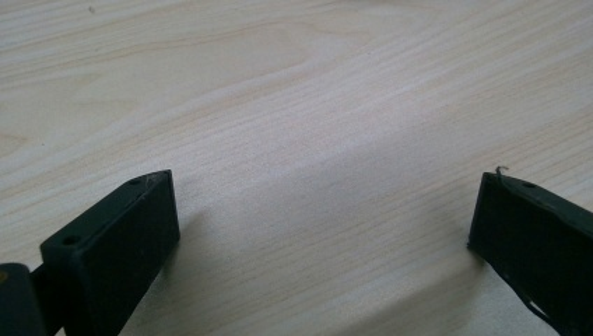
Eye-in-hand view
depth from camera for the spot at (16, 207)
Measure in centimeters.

It's 10.6 cm away.

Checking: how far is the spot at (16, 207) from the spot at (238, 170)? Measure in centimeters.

Looks like 7.8 cm.

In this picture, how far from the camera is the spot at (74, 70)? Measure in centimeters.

The camera is 13.4 cm from the spot at (74, 70).

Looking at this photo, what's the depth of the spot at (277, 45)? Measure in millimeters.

139 mm.

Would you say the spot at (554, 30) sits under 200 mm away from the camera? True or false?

true

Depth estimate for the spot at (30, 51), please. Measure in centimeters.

Approximately 13.9 cm.

